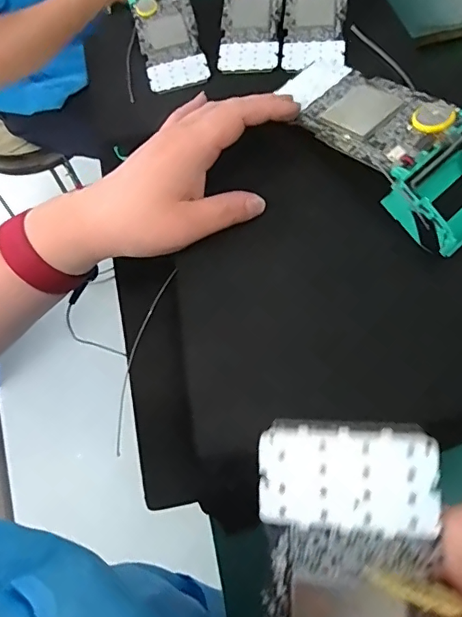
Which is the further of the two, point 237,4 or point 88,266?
point 237,4

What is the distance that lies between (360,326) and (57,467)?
1.16 m

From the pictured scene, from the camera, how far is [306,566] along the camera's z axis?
184mm

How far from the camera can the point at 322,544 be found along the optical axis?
18.3 cm

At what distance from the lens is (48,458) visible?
1.27m

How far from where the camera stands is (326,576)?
0.18 m

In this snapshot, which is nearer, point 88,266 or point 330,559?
point 330,559

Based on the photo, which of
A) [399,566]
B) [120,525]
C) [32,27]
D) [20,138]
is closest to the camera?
[399,566]

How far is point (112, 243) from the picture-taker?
300 millimetres

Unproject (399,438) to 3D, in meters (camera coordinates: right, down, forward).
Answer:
(0.062, 0.048, 0.176)

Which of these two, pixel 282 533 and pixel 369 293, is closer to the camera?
pixel 282 533

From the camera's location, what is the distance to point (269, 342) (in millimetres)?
317

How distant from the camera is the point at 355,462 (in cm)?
18.2

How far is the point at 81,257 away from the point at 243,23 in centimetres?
38.3

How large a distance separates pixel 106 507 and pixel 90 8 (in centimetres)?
109.2

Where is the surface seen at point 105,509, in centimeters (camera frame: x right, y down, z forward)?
(-31.7, 50.6, 123.8)

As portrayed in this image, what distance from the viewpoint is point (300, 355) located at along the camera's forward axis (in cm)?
31.7

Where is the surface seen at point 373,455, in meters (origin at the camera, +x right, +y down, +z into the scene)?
(0.054, 0.055, 0.180)

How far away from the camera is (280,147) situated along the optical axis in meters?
0.32

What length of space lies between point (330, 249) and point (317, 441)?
0.16 m

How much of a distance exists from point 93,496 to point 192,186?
1.15 meters

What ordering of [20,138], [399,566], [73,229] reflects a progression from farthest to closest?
[20,138] → [73,229] → [399,566]
